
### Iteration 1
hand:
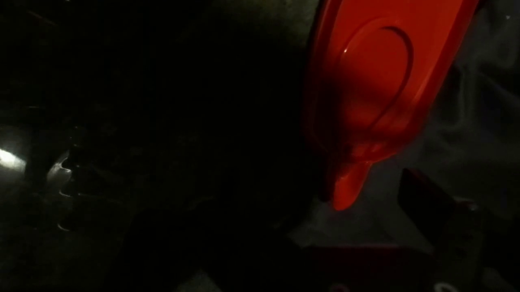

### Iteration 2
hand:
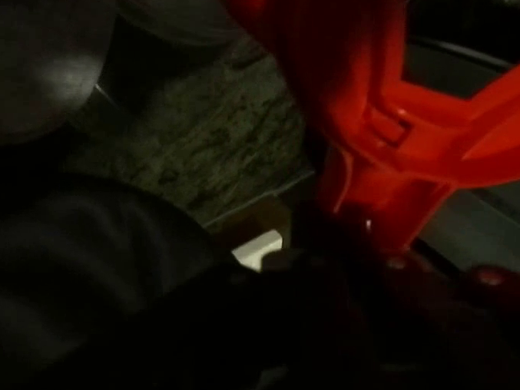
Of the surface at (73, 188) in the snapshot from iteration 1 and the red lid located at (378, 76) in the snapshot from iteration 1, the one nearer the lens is the surface at (73, 188) in the snapshot from iteration 1.
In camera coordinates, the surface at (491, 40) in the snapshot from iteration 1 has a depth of 26.1 centimetres.
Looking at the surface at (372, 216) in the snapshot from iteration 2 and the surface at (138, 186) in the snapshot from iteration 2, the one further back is the surface at (138, 186) in the snapshot from iteration 2.
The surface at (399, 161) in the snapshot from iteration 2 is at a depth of 14.3 centimetres.
